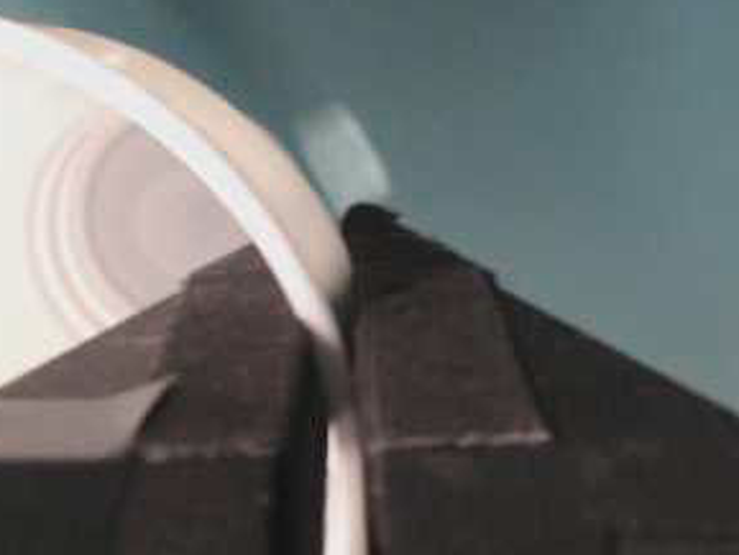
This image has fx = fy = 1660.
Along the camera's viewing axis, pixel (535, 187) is 0.307m out.
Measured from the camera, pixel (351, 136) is 0.311m away.
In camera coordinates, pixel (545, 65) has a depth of 0.300m.
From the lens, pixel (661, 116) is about 0.299m away.
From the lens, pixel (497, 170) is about 0.308m away.
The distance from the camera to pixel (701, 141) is 0.299m.
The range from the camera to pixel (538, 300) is 0.314m.
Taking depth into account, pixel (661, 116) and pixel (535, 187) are 0.027m apart.
